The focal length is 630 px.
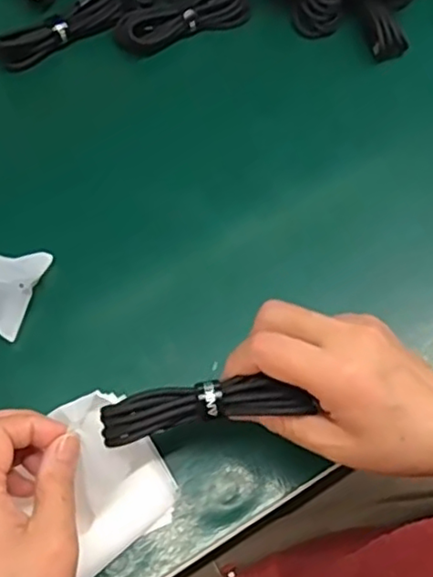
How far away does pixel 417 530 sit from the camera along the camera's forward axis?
0.256 m

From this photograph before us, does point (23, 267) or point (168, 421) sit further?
point (23, 267)

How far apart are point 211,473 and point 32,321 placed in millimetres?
160

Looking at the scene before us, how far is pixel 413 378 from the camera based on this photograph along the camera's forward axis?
12.35 inches

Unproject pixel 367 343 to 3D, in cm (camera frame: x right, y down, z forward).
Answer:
(7.3, 2.7, 30.9)

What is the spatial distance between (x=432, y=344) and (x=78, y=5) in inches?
14.74

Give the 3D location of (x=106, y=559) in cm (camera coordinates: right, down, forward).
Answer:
(-6.3, 15.5, 35.1)

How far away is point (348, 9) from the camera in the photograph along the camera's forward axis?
0.520 meters

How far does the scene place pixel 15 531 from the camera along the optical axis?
27.8cm

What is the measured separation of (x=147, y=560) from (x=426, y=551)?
179 mm

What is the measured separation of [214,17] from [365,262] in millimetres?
406

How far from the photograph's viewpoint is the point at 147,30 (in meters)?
0.517

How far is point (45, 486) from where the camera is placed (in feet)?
0.999

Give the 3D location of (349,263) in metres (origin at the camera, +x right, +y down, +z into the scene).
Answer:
(0.169, -0.030, 0.814)

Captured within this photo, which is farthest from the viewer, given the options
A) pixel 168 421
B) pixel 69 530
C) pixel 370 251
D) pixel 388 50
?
pixel 370 251

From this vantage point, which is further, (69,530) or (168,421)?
(168,421)

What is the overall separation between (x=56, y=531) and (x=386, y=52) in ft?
1.417

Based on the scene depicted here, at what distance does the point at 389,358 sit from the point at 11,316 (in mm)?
238

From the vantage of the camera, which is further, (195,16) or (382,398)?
(195,16)

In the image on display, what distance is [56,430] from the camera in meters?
0.321

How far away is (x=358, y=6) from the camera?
20.23 inches

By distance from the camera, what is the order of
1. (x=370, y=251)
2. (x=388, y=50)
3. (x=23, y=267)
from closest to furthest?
(x=23, y=267), (x=388, y=50), (x=370, y=251)

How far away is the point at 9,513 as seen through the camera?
0.281 m
